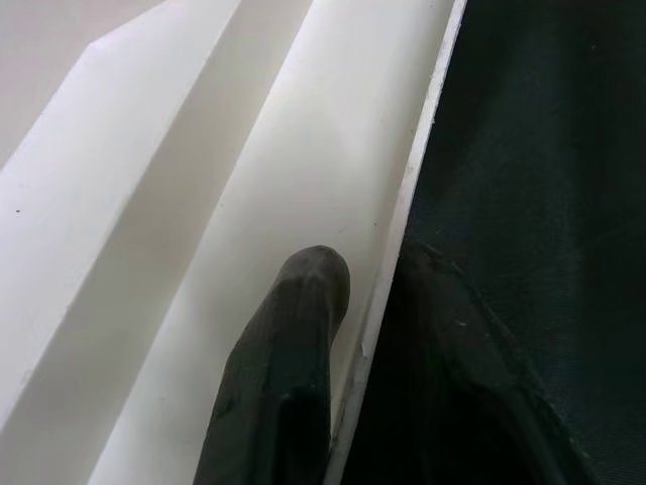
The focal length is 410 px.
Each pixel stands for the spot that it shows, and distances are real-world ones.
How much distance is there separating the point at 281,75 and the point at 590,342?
147 mm

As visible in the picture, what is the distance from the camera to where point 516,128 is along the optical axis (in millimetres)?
127

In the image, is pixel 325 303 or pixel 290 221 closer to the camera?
pixel 325 303

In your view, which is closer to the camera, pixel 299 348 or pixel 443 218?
pixel 299 348

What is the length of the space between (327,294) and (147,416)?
88mm

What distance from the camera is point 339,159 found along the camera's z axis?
0.490 feet

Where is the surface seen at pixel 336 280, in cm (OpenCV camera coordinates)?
(0.2, 0.7, 7.7)

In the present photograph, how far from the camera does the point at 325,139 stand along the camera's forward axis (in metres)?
0.16

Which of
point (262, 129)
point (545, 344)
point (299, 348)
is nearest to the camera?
point (299, 348)

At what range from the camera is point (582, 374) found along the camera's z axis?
9.3 cm

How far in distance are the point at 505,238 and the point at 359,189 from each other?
48 millimetres

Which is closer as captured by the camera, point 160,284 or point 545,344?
point 545,344

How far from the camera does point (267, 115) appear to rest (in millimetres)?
167

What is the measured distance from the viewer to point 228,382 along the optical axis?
0.06m

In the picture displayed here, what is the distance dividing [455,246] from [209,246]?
0.08 metres

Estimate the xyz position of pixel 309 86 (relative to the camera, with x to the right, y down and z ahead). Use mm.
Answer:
(-7, -64, 171)

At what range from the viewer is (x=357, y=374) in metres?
0.07

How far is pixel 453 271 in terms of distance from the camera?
0.07m

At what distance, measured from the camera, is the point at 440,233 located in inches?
4.83

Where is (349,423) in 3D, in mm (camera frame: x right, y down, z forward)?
(4, 31, 70)

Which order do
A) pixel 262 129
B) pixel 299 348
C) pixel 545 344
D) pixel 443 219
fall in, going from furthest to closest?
1. pixel 262 129
2. pixel 443 219
3. pixel 545 344
4. pixel 299 348

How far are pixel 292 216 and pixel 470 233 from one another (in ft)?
0.19
